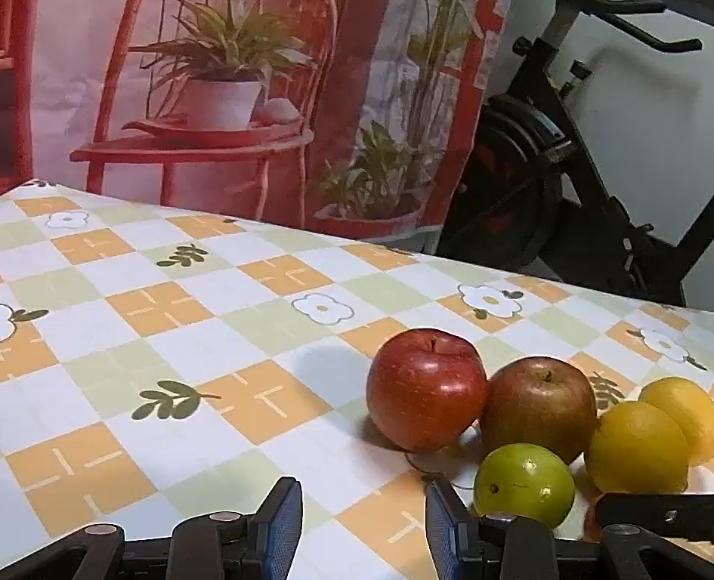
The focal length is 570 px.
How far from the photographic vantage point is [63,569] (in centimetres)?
7.9

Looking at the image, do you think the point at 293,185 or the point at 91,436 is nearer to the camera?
the point at 91,436

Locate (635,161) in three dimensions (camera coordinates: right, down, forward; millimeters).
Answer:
(769, -379, 1420)

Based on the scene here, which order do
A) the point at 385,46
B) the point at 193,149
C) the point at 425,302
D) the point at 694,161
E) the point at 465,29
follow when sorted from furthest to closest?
the point at 694,161 → the point at 465,29 → the point at 385,46 → the point at 193,149 → the point at 425,302

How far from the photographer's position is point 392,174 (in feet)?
4.091

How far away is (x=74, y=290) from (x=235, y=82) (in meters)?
0.610

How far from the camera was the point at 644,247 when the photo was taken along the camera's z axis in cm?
107.4

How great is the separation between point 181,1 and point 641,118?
4.038 feet

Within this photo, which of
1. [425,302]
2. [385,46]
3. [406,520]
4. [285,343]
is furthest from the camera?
[385,46]

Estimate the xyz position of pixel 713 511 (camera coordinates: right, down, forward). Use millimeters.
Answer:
(133, 78, 167)

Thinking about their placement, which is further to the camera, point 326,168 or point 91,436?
point 326,168

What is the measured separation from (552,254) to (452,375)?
1.258 metres

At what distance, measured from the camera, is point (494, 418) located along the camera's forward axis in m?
0.277

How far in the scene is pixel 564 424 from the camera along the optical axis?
0.264 meters

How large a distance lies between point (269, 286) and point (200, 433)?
16.5 cm

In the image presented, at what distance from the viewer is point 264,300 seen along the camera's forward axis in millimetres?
398

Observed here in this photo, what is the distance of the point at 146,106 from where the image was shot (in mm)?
777

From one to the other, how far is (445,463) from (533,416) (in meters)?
0.056

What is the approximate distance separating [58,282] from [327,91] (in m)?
0.759

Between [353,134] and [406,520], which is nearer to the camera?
[406,520]

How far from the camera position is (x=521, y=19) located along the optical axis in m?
1.339

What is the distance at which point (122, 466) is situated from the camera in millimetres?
239

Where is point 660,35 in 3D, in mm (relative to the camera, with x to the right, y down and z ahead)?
(827, -731, 1292)
